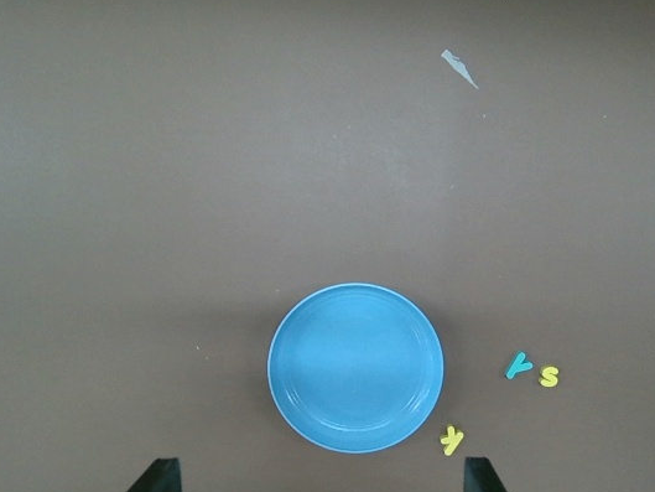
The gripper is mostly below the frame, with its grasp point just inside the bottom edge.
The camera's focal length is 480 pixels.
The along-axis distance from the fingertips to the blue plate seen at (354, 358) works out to 389 mm.
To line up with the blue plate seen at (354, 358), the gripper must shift right.
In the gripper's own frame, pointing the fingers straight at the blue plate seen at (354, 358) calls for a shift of 10 mm to the right and 55 mm down.
